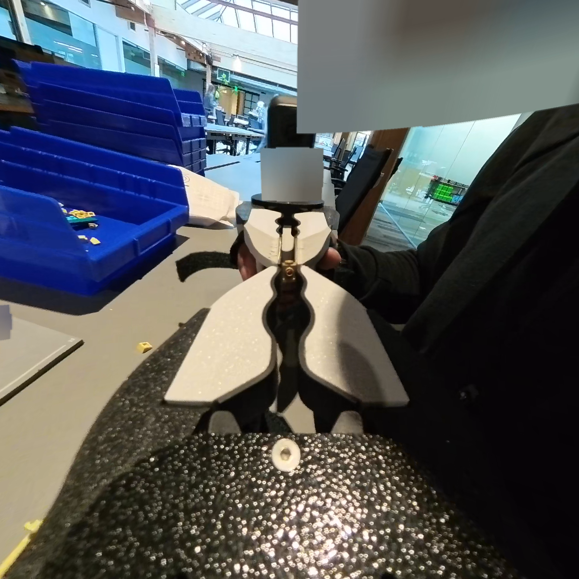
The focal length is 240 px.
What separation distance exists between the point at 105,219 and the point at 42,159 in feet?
0.37

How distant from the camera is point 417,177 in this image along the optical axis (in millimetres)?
4446

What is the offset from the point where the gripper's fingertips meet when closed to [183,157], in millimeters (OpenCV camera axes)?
(-238, -285, 403)

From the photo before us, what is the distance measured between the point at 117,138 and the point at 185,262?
15.55 inches

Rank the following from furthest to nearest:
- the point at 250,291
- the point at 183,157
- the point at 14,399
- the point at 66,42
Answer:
1. the point at 66,42
2. the point at 183,157
3. the point at 14,399
4. the point at 250,291

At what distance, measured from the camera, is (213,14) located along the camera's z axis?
4931mm

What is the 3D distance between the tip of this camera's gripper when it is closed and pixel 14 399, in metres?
0.20

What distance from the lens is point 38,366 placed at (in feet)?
0.58

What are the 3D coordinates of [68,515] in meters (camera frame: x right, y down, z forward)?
(-0.040, 0.041, 0.044)

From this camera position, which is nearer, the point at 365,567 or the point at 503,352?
the point at 365,567

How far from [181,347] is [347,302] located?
0.207ft

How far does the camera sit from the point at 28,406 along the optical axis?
159 millimetres

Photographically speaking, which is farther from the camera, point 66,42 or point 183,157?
point 66,42

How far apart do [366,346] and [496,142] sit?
447.6 centimetres

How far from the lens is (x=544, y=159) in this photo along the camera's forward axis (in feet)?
0.65

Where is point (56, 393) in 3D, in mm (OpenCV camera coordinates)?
(-162, 73, 169)

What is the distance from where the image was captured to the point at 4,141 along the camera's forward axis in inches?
14.00

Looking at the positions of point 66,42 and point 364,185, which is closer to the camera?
point 364,185

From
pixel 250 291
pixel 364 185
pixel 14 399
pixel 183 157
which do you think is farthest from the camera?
pixel 364 185

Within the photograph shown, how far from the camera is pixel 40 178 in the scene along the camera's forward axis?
0.38 m

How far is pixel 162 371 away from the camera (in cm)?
7.0

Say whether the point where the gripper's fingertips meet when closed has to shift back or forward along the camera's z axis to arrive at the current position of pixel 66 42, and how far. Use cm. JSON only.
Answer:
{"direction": "forward", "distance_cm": 419.1}

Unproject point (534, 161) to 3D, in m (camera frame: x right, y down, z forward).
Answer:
(0.208, -0.109, 0.206)

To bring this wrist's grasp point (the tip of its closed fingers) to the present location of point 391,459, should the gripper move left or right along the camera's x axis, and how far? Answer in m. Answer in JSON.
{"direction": "right", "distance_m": 0.021}

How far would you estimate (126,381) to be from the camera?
0.221 feet

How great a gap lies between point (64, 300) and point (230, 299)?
241 mm

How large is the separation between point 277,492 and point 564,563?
0.610 ft
